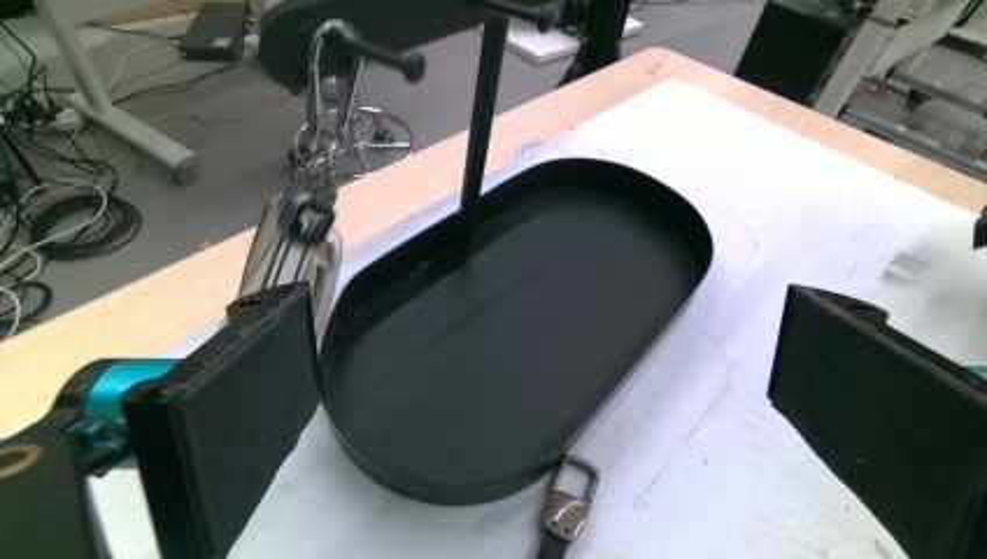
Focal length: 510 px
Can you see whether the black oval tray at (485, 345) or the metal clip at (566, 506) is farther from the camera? the black oval tray
